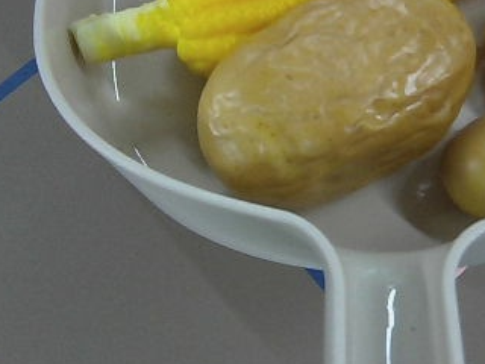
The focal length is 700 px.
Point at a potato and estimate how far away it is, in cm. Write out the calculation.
Pixel: (346, 90)
Endpoints: (206, 159), (469, 27)
Span in the image = √((469 - 206)² + (159 - 27)²) = 294 px
True span ≈ 8.8 cm
Depth = focal length × true span / span in the image = 700 × 8.8 / 294 = 21.0 cm
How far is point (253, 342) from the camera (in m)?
0.42
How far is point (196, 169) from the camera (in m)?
0.22
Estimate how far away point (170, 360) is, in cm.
41.9
